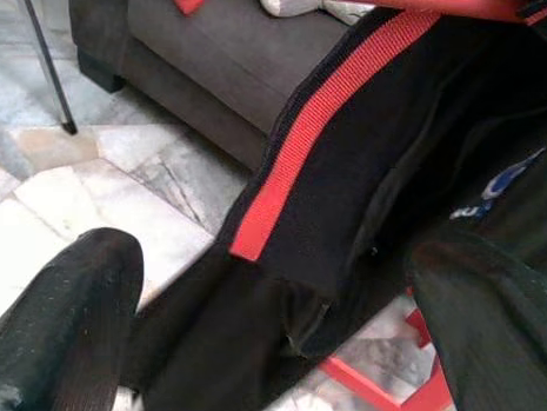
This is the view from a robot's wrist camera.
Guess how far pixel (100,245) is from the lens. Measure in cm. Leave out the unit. 8.3
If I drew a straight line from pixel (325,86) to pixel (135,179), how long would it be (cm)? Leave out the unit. 98.0
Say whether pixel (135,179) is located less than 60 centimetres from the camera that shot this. Nope
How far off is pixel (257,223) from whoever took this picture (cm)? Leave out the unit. 16.5
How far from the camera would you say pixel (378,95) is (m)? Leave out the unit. 0.162
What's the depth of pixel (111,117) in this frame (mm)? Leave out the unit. 1178
